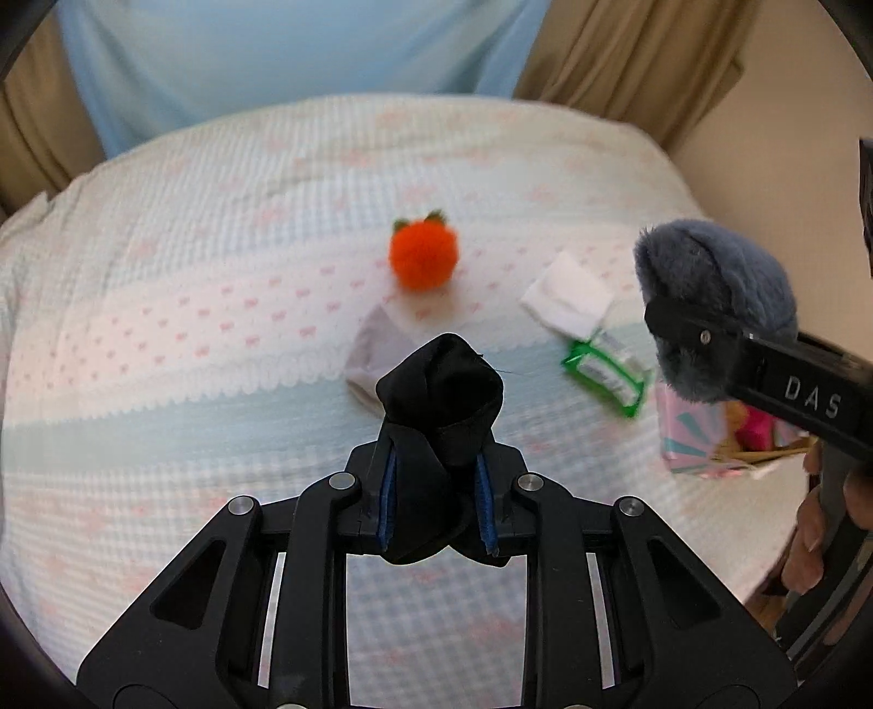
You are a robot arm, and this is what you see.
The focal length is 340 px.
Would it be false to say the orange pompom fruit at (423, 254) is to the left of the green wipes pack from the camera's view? no
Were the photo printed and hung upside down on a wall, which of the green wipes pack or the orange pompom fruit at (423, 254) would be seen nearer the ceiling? the green wipes pack
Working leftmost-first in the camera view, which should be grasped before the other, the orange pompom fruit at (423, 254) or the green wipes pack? the orange pompom fruit
